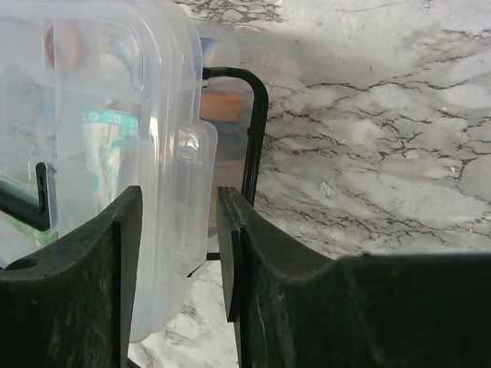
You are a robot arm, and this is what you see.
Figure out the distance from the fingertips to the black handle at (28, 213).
Close to 10.0 cm.

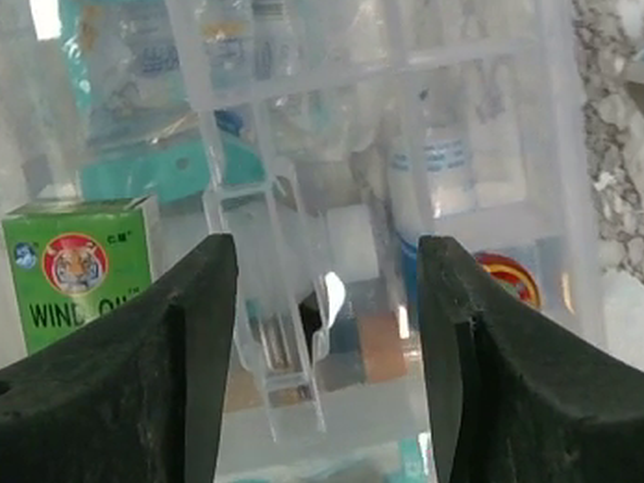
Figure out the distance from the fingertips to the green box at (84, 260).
Close to 6.2 cm.

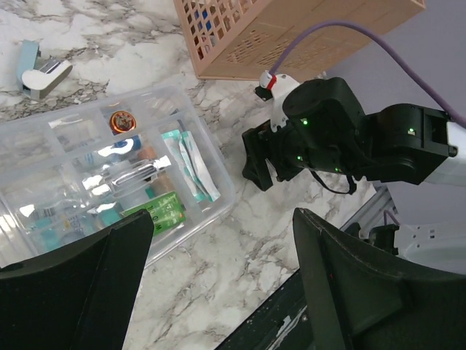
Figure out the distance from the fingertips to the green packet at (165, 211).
Close to 15.0 cm.

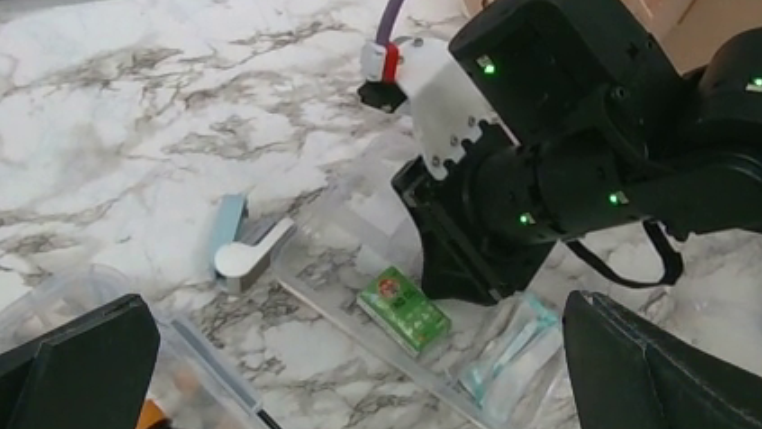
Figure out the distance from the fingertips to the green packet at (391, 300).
Close to 33.6 cm.

